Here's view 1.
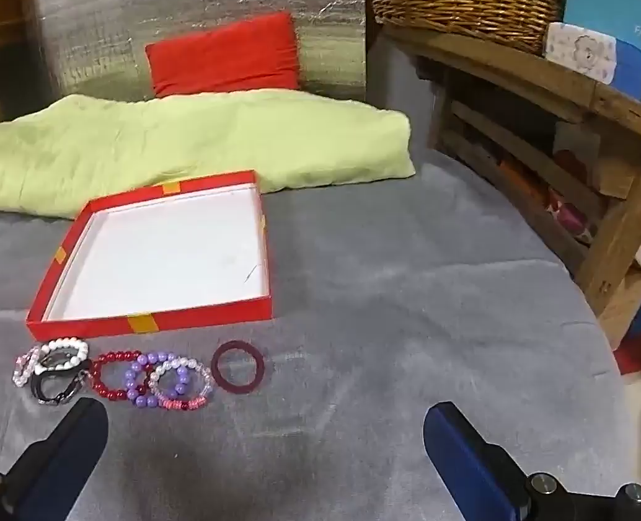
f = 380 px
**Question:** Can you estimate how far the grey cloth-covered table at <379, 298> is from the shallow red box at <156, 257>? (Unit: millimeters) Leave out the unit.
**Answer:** 265

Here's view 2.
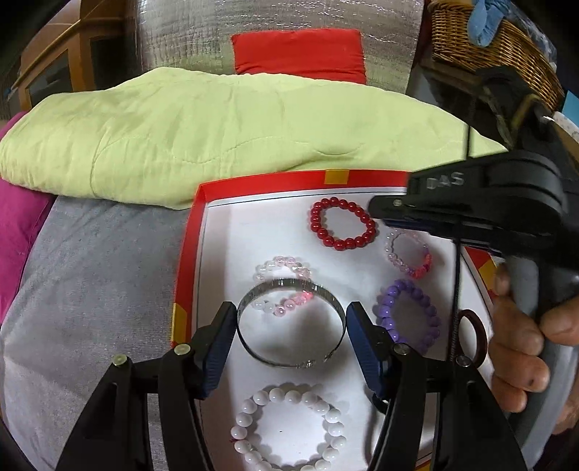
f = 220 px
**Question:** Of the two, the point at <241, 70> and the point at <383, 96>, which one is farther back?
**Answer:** point at <241, 70>

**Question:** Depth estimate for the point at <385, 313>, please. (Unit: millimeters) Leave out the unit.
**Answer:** 140

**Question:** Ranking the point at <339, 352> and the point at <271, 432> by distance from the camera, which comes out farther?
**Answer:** point at <339, 352>

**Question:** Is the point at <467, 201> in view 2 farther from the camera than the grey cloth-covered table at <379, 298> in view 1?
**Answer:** no

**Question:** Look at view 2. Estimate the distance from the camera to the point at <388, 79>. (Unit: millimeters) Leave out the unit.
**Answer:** 604

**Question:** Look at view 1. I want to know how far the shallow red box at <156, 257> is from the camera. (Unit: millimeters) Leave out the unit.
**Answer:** 429

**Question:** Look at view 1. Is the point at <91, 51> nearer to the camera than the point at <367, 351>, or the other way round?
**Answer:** point at <367, 351>

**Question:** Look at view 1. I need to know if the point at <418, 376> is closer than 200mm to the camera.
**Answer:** no

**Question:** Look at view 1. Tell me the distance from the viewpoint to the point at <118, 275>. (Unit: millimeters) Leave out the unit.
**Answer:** 402

